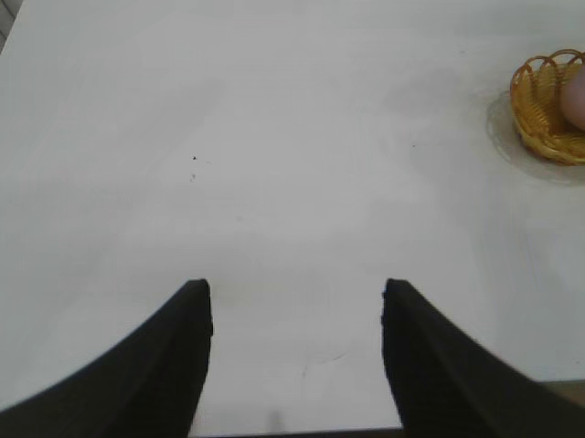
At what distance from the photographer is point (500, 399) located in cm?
7.1

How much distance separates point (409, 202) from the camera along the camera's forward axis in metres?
0.384

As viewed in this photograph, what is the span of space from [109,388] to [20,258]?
321mm

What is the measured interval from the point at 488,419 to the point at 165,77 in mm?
433

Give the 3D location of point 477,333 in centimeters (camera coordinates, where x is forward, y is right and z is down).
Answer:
(33.0, 12.5, 8.8)

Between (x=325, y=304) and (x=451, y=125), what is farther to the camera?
(x=451, y=125)

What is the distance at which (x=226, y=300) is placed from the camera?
1.097 ft

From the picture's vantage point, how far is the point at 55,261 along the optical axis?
34.4 cm

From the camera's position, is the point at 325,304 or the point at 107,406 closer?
the point at 107,406

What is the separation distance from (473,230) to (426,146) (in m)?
0.087

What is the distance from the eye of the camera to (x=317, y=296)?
33.9 centimetres

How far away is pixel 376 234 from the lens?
0.367m

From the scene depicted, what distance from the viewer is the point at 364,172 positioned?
1.304ft

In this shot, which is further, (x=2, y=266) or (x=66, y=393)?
(x=2, y=266)

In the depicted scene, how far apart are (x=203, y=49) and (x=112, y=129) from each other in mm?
123

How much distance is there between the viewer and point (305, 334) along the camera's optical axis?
1.065 ft

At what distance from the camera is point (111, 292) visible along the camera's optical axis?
334mm

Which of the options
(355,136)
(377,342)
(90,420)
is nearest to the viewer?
(90,420)

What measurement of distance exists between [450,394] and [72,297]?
314 mm

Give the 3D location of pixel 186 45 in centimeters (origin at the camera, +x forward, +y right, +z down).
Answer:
(46.6, -10.9, -15.9)

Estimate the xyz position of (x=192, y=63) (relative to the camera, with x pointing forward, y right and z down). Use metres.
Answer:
(0.453, -0.101, -0.137)

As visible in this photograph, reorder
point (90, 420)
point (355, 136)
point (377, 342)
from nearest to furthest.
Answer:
point (90, 420)
point (377, 342)
point (355, 136)

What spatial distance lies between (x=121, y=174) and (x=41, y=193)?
0.061 metres
